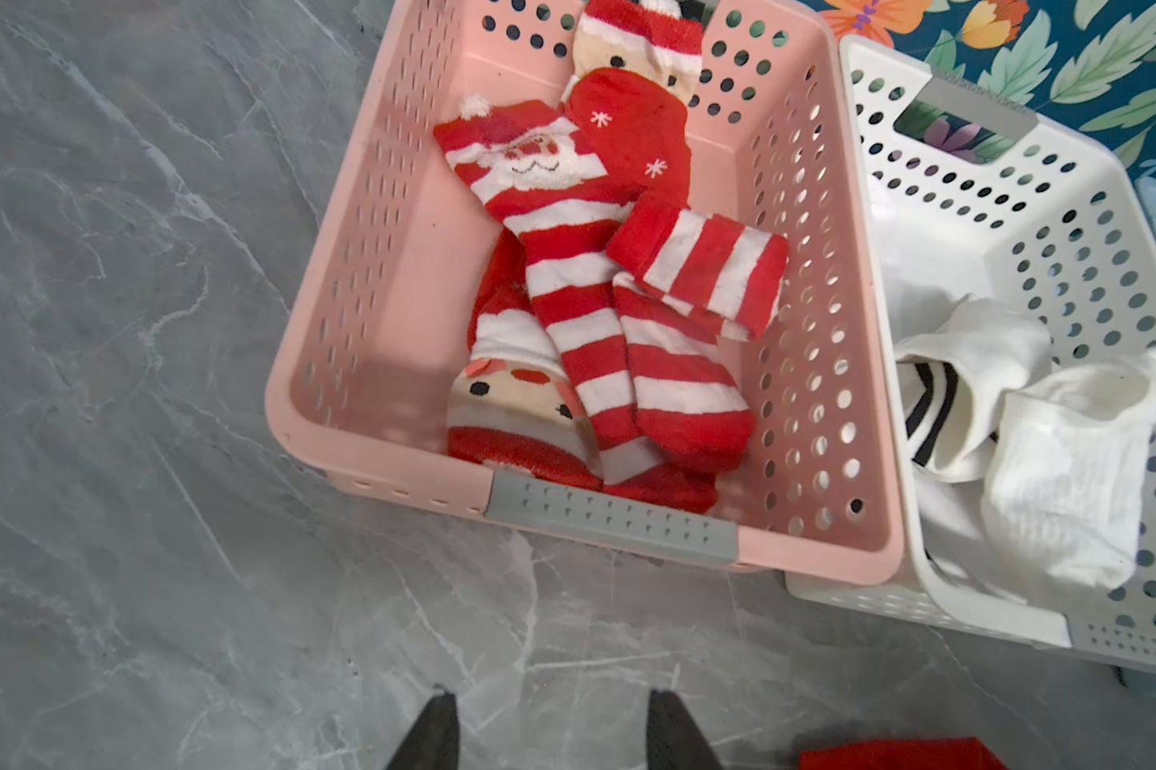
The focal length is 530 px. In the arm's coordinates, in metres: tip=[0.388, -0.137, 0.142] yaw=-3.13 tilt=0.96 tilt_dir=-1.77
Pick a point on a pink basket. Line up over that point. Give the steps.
Pink basket: at (373, 349)
Where the gripper would land: (468, 711)
Error right in the image ≈ -0.055 m
Error up in the image ≈ 0.136 m
Image right, in the arm's axes = (cos(yaw), sin(yaw)) = (cos(-3.13), sin(-3.13)) = (-1.000, -0.012)
Image up, in the arm's axes = (-sin(yaw), cos(yaw)) = (0.012, -1.000)
Move = error right * image right + error up * image up = -0.055 * (-1.000, -0.012) + 0.136 * (0.012, -1.000) = (0.057, -0.135) m
New position = tip + move = (0.388, -0.137) + (0.057, -0.135) = (0.445, -0.272) m
Distance to move = sqrt(0.057^2 + (-0.135)^2) = 0.147 m
Lined up before the move (within 0.02 m)? 0.147 >= 0.02, so no
